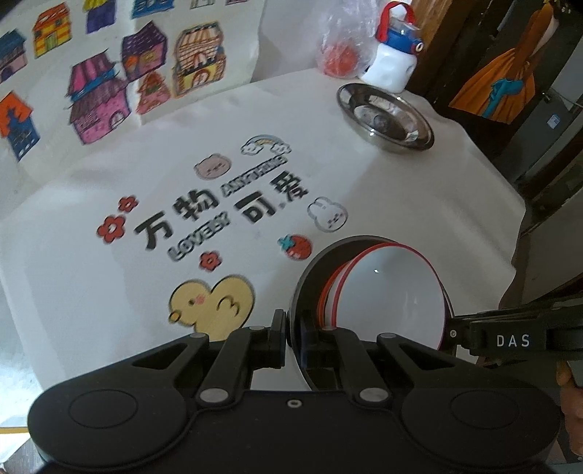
Find how much deeper the spot at pixel (395,33) is than the spot at pixel (460,295) in this image. Use inches. Answer: ~3.1 in
Which lies at the greater depth: the spot at pixel (421,166) or the spot at pixel (161,193)? Answer: The spot at pixel (421,166)
Please tell me the depth of the spot at pixel (122,86) as seen from the camera. Use inches. Answer: ~8.9 in
